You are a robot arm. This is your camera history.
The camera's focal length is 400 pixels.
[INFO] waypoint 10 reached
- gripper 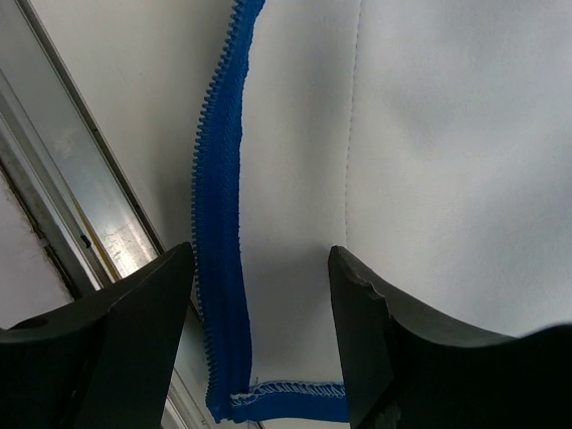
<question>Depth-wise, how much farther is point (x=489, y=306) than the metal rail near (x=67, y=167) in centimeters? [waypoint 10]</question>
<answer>Roughly 3 cm.</answer>
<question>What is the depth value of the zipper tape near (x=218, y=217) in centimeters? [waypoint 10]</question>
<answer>Roughly 15 cm.</answer>
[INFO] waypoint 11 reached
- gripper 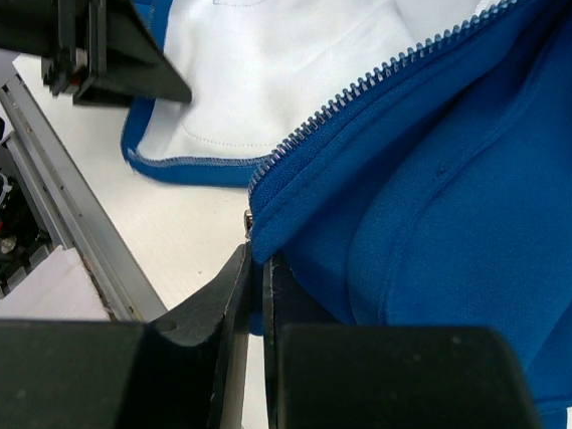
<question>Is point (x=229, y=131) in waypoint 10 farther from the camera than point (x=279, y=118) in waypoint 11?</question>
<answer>No.</answer>
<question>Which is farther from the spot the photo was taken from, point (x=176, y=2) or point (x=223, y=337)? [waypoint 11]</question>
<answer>Point (x=176, y=2).</answer>
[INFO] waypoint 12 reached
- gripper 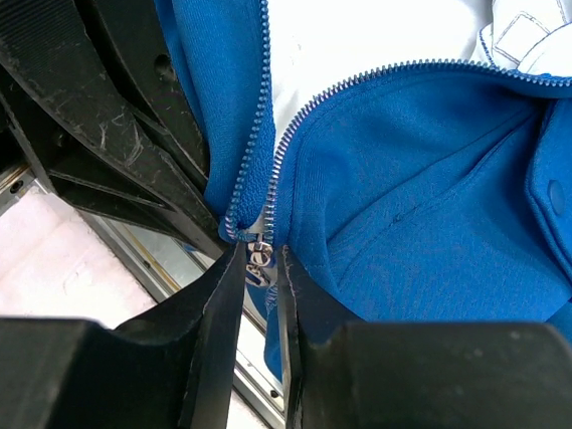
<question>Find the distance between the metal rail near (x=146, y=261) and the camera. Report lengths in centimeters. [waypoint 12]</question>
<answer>Roughly 29 cm.</answer>
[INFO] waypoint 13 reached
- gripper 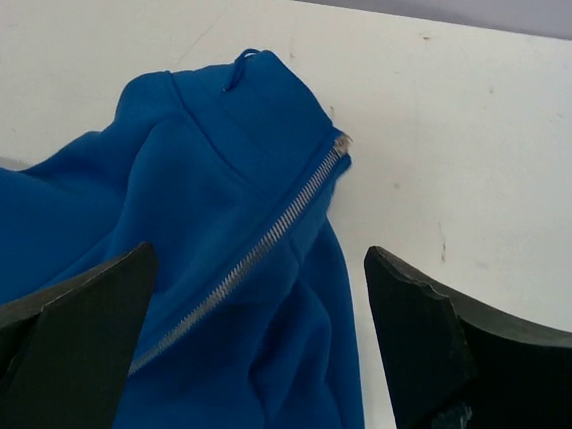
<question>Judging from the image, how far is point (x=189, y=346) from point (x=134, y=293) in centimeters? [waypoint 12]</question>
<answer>Roughly 24 cm.</answer>
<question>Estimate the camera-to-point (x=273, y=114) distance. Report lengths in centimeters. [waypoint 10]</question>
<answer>Roughly 16 cm.</answer>
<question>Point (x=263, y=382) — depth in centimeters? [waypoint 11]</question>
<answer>Roughly 24 cm.</answer>
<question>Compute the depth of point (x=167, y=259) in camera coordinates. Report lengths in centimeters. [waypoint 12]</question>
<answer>Roughly 29 cm.</answer>
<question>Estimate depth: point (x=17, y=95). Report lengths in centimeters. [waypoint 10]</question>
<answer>Roughly 15 cm.</answer>
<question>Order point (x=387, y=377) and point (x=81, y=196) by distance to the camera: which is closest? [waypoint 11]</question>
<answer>Point (x=387, y=377).</answer>
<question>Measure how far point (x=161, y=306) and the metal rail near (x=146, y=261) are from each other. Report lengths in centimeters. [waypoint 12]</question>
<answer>Roughly 21 cm.</answer>
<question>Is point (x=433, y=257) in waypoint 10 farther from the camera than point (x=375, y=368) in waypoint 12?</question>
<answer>Yes.</answer>
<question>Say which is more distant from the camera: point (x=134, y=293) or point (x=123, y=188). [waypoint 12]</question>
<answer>Point (x=134, y=293).</answer>
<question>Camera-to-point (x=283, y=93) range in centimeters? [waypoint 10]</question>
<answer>Roughly 16 cm.</answer>
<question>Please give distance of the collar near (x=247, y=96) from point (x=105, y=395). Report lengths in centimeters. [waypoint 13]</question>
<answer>Roughly 20 cm.</answer>
